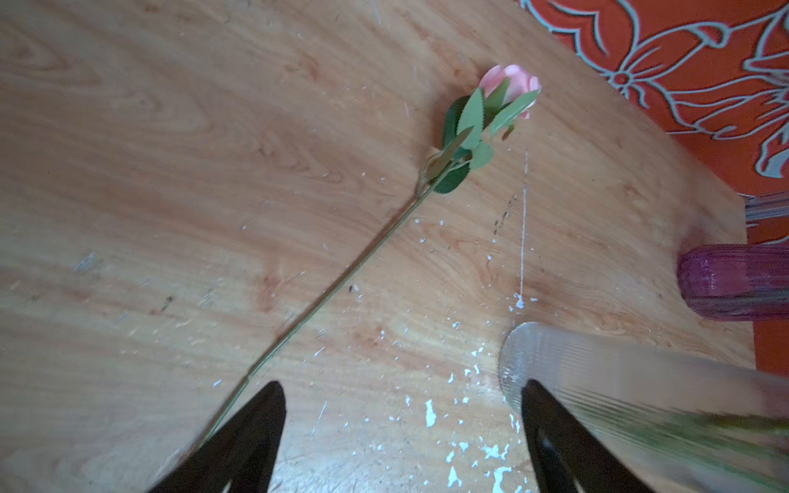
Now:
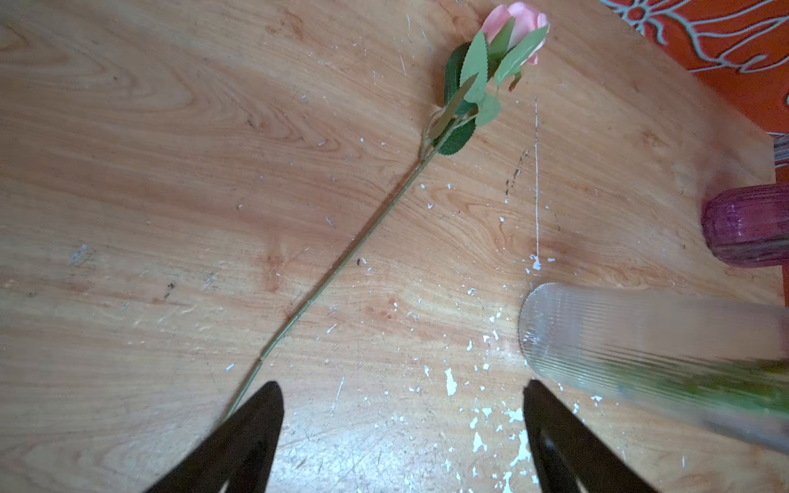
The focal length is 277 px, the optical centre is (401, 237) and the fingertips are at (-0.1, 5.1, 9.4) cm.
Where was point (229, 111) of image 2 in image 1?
[243, 139]
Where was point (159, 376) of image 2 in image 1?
[147, 388]
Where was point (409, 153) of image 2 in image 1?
[406, 189]
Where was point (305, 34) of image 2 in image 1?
[320, 75]
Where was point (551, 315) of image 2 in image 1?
[530, 354]
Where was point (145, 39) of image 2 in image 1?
[173, 69]
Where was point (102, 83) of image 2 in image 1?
[129, 105]
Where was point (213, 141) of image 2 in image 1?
[225, 165]
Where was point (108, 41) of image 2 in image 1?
[139, 68]
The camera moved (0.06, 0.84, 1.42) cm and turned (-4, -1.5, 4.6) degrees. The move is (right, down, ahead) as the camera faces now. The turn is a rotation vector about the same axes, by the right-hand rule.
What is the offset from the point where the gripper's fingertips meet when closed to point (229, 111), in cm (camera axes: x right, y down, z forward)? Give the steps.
In image 1: (243, 139)
Lens distortion: small
With the camera's turn undone = (243, 139) rotated by (4, 1.5, -4.6) degrees = (240, 131)
Parallax in y = 131 - 111 = 20 px
Pixels from centre = 131 - 237 = -106 px
Depth = (focal length · move down - pixels from centre · move ahead) / parallax = (277 · 0.84 - (-106) · 1.42) / 20 = (232.68 - (-150.52)) / 20 = 383.2 / 20 = 19.2 cm
Right of the camera ≈ -12.0 cm
Down from the camera ≈ -8.1 cm
Offset = (right, down, depth) - fingertips = (-12.0, -8.1, 19.2) - (-0.1, 5.1, 9.4) = (-11.9, -13.2, 9.8) cm
Between the fingers? no
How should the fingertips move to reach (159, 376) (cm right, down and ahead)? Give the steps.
In image 1: (147, 388)
Lens distortion: small
With the camera's turn undone = (147, 388) rotated by (4, 1.5, -4.6) degrees = (180, 379)
Parallax in x = 180 - 159 = 21 px
Pixels from centre = 180 - 401 = -221 px
Depth = (focal length · move right - pixels from centre · move ahead) / parallax = (277 · 0.06 - (-221) · 1.42) / 21 = (16.62 - (-313.82)) / 21 = 330.44 / 21 = 15.7 cm
Right of the camera ≈ -13.7 cm
Down from the camera ≈ 7.5 cm
Offset = (right, down, depth) - fingertips = (-13.7, 7.5, 15.7) - (-0.1, 5.1, 9.4) = (-13.6, 2.4, 6.3) cm
Between the fingers? no
